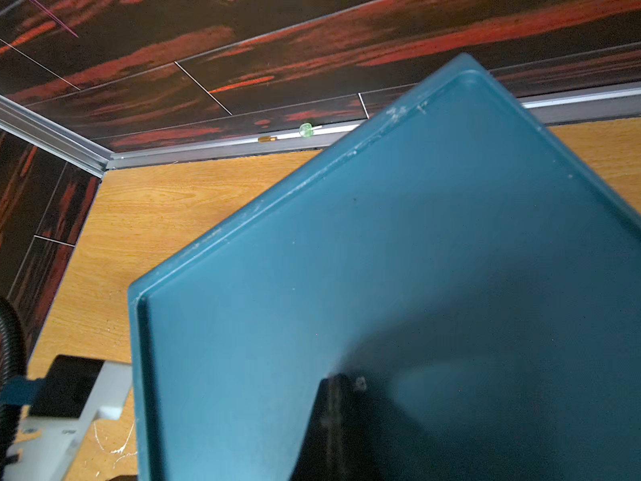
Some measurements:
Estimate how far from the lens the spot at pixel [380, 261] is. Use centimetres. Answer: 10.4 centimetres
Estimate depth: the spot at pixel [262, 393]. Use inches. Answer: 4.2 inches
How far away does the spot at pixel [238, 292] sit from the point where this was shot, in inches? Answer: 4.9 inches
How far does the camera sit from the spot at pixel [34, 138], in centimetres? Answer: 57.8 centimetres
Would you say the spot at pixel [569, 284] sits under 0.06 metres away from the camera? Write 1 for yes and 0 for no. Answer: 0
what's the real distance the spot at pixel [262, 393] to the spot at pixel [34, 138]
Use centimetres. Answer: 79.7 centimetres
